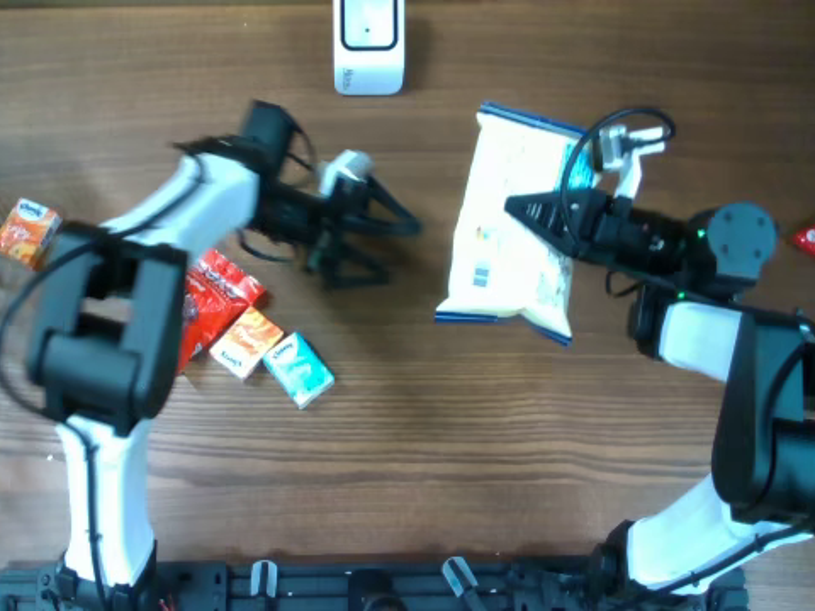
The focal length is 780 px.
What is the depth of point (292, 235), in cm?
79.2
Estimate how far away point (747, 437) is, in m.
0.478
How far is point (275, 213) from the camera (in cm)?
78.2
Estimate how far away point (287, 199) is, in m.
0.786
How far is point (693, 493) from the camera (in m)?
0.590
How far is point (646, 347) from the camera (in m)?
0.727
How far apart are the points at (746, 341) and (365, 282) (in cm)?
42.2
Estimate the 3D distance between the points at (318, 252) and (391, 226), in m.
0.082
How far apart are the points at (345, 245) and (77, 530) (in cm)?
41.0
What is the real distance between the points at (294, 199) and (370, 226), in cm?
9.0
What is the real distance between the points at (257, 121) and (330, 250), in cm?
14.9
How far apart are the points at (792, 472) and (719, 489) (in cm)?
5.2
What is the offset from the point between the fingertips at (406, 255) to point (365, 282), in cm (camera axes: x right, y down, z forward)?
-4.2, 2.8, 2.7
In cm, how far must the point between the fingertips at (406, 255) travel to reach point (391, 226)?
6.6
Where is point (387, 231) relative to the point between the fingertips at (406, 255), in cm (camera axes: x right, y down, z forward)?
-2.4, -2.0, -6.0
